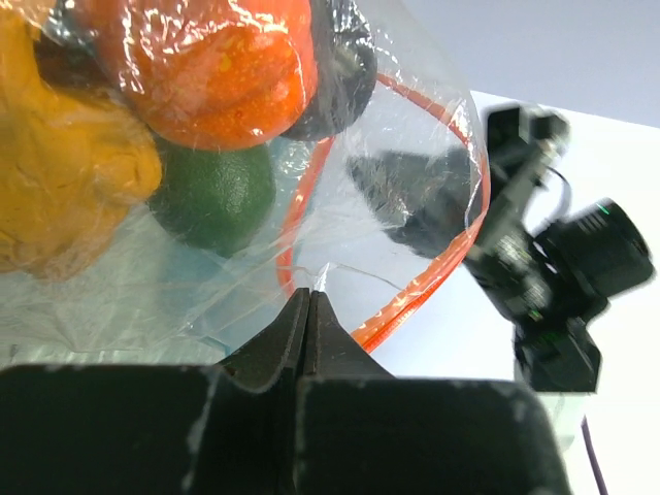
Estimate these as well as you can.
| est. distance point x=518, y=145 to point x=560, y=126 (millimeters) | 54 |
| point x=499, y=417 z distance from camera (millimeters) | 31 |
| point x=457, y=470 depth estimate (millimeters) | 29 |
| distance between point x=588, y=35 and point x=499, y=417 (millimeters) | 844 |
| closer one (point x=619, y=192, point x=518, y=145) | point x=518, y=145 |
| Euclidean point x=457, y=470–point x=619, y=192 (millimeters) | 967 |
